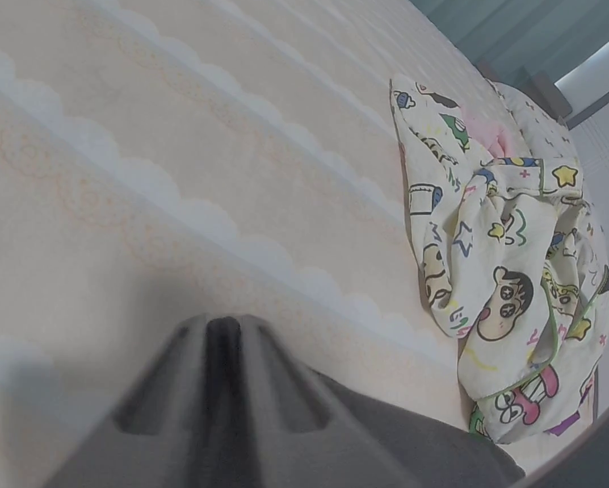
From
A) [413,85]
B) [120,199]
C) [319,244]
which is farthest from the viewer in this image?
[413,85]

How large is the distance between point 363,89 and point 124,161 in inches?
8.31

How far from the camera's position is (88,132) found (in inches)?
3.30

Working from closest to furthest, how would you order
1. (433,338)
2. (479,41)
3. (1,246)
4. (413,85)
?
1. (1,246)
2. (433,338)
3. (413,85)
4. (479,41)

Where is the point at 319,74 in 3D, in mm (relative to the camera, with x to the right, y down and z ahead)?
(16, -121, 196)

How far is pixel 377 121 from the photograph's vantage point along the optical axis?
22.6 centimetres

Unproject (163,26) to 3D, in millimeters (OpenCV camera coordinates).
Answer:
(-72, -116, 118)

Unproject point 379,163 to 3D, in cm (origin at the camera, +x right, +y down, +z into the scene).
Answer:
(5.4, -5.4, 20.5)

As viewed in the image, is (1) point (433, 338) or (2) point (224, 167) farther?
(1) point (433, 338)

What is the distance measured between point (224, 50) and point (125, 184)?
10.7 centimetres

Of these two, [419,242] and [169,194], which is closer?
[169,194]

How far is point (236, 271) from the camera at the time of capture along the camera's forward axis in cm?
11.2

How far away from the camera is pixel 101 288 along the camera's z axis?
7.9 centimetres

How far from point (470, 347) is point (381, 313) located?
87mm

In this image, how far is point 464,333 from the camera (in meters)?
0.188

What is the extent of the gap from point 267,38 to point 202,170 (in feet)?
0.423

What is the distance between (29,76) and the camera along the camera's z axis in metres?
0.069

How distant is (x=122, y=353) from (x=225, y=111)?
0.113 meters

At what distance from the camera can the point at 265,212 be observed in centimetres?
12.9

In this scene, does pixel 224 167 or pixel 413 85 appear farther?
pixel 413 85

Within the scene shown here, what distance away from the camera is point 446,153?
0.231 metres

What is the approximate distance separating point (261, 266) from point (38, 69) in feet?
0.410

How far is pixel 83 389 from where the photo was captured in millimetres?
69
